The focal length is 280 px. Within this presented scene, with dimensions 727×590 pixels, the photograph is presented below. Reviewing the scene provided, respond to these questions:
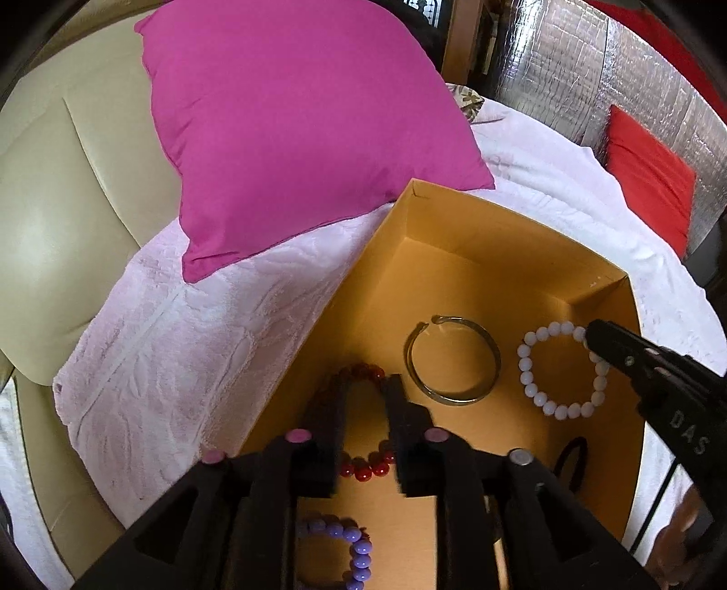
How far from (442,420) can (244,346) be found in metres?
0.140

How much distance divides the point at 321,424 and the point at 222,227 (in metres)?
0.173

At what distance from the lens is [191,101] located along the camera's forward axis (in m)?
0.140

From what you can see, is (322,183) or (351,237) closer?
(322,183)

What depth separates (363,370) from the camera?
0.168m

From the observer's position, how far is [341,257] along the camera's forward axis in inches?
9.10

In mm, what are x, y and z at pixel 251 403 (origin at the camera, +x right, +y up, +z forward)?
(-70, -58, 161)

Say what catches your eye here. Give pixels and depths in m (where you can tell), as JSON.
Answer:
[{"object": "open yellow box", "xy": [454, 254], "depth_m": 0.229}, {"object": "red bead bracelet", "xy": [367, 469]}, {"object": "white bead bracelet", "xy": [524, 352]}, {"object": "purple bead bracelet", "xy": [359, 558]}, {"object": "cream padded headboard", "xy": [55, 227]}, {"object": "magenta pillow", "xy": [295, 114], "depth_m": 0.172}]

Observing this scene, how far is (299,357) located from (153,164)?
10.18 inches

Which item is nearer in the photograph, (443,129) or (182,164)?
(182,164)

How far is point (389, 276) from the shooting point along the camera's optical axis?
214 millimetres

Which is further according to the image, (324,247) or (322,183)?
(324,247)

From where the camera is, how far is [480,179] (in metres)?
0.319

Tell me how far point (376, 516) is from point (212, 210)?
232 millimetres

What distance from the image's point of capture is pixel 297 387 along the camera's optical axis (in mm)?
129

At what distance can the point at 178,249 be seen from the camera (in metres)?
0.218

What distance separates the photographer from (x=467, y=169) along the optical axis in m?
0.293

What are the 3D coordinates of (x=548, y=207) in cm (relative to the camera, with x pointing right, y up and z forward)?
(28.1, 15.8, 33.4)
